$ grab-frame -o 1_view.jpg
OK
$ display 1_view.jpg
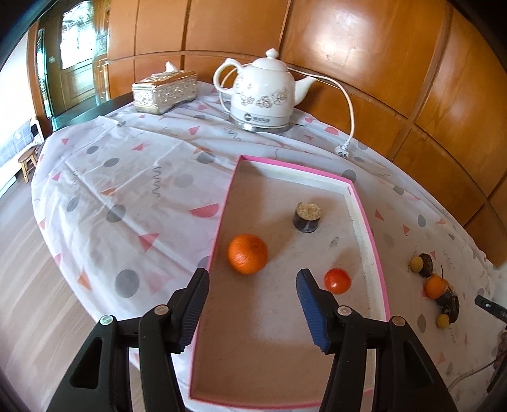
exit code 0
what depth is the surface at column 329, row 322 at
The camera is 2.7 inches from the surface at column 329, row 322.
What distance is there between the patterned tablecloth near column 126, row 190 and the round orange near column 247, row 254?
About 8.1 inches, straight-line.
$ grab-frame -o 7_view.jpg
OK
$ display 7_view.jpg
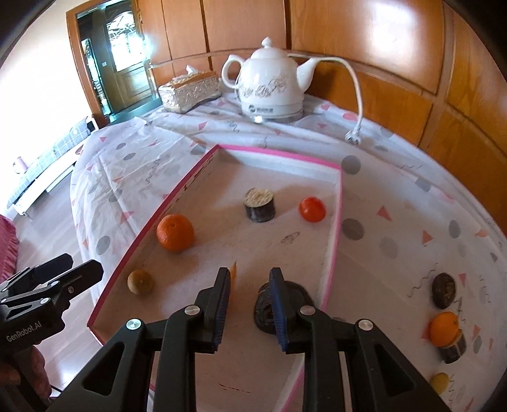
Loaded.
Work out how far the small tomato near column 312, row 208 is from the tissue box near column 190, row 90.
20.2 inches or so.
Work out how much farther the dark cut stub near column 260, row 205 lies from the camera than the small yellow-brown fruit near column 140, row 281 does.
Around 1.7 inches deeper.
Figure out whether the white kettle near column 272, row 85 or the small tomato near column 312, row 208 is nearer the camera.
The closer one is the small tomato.
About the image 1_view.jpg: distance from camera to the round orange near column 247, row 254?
6.8 inches.
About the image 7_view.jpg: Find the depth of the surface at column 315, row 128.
Roughly 14.1 inches.
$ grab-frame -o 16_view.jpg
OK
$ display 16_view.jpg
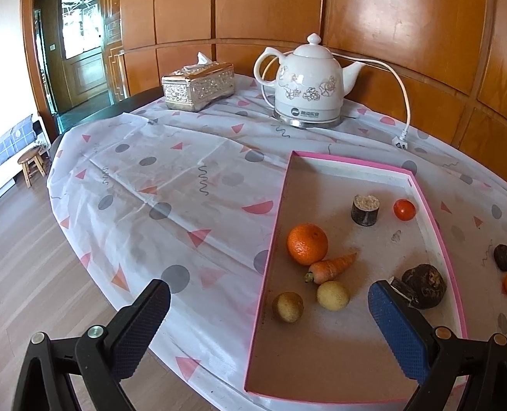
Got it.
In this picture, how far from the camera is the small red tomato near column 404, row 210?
I'd estimate 10.0 inches.
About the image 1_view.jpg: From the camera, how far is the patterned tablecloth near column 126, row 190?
It's roughly 9.5 inches from the lens.
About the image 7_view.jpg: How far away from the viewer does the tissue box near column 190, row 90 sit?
About 18.2 inches from the camera.
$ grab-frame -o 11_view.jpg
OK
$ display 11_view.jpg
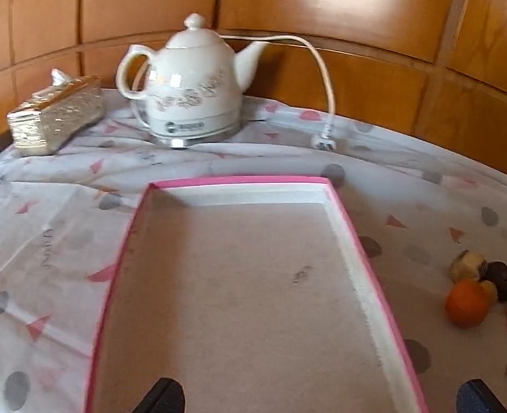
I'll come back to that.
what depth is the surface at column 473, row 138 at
17.9 inches, roughly.
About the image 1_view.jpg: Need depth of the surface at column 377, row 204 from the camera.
The camera is 12.6 inches from the surface at column 377, row 204.
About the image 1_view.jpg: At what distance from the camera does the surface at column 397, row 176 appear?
I'd say 15.6 inches.
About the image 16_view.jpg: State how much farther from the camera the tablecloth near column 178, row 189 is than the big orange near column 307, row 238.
My estimate is 4.4 inches.
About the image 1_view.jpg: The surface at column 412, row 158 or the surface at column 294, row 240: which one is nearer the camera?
The surface at column 294, row 240, it seems.
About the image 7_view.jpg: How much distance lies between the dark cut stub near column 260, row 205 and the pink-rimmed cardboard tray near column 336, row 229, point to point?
Roughly 3.2 inches.
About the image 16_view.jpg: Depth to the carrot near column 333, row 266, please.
Its depth is about 7.9 inches.
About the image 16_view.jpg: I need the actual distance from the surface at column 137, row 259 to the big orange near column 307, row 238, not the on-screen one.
Just about 7.1 inches.
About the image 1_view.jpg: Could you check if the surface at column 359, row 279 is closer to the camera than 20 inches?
yes
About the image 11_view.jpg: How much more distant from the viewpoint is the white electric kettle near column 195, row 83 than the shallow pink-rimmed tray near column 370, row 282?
Estimated 8.5 inches.
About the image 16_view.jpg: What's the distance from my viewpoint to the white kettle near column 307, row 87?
I'd say 16.0 inches.
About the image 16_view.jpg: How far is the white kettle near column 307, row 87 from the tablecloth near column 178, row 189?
Roughly 11.9 inches in a straight line.
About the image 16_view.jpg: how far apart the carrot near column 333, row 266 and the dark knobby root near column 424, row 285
I'd say 3.7 inches.
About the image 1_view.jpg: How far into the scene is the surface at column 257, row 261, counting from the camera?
Roughly 6.8 inches from the viewpoint.
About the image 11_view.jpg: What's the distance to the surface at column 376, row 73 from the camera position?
Depth: 18.9 inches.
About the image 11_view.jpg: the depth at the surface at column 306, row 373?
Close to 7.3 inches.
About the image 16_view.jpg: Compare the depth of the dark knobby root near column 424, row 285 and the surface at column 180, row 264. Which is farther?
The surface at column 180, row 264 is more distant.
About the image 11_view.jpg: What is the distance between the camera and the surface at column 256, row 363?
I'd say 7.6 inches.
